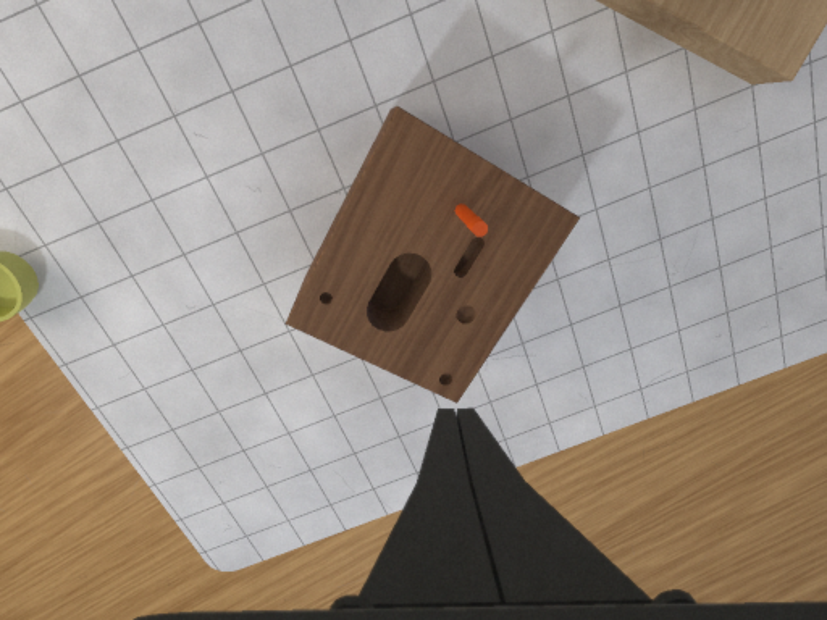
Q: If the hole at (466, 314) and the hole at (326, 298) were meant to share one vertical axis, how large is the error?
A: 0.062 m.
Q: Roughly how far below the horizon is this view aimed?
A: 69°.
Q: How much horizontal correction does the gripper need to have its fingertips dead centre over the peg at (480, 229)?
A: 0.044 m.
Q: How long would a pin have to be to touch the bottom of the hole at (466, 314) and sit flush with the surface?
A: 0.004 m.
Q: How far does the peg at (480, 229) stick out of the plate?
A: 0.038 m.
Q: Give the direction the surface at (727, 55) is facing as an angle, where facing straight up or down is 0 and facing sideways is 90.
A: 89°.
